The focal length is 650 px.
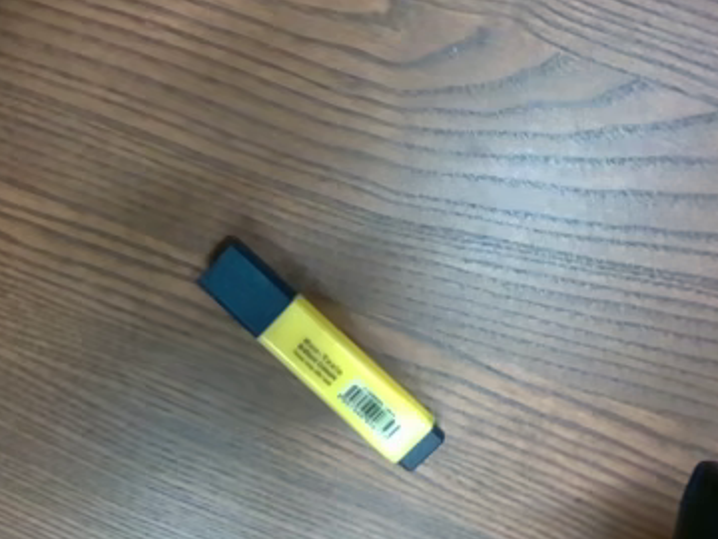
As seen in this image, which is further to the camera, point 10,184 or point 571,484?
point 571,484

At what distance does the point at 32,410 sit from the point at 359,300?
0.495 ft

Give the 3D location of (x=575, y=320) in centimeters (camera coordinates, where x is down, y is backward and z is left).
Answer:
(2.0, -27.0, -8.5)

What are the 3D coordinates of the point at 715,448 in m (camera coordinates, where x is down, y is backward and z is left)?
(0.072, -0.279, -0.142)

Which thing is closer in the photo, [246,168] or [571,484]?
[246,168]

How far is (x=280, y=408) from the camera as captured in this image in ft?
0.889

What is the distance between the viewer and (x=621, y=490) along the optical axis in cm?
28.0

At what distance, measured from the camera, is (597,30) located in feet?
0.844

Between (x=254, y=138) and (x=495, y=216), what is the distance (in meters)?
0.100

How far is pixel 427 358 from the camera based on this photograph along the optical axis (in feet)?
0.887

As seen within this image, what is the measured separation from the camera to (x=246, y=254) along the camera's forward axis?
25.0cm

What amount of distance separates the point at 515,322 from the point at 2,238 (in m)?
0.216

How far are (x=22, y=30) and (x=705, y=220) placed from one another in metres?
0.280

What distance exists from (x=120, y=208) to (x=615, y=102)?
0.199 meters

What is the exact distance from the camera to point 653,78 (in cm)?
26.0

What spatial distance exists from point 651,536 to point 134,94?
0.915 feet

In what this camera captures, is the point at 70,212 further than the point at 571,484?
No

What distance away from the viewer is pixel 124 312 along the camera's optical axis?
0.866 ft

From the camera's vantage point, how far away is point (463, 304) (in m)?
0.268

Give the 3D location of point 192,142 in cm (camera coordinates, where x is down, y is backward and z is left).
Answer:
(-5.1, -25.7, 6.8)

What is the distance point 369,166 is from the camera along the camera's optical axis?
0.260m
